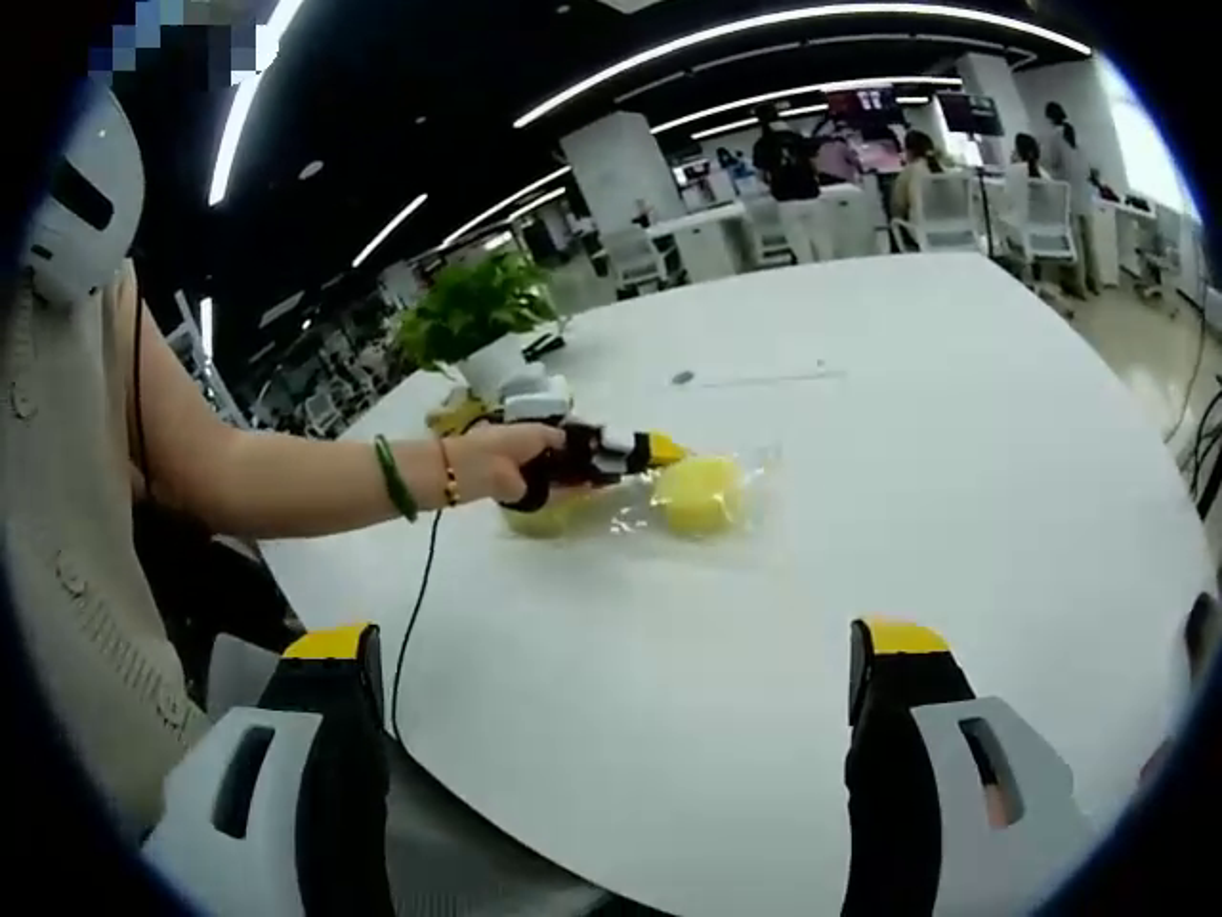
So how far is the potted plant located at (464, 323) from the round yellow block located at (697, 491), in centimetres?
56.8 centimetres
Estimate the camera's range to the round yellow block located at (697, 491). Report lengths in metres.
0.349 metres
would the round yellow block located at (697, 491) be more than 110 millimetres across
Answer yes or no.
no
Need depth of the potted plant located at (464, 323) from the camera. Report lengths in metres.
0.697 metres
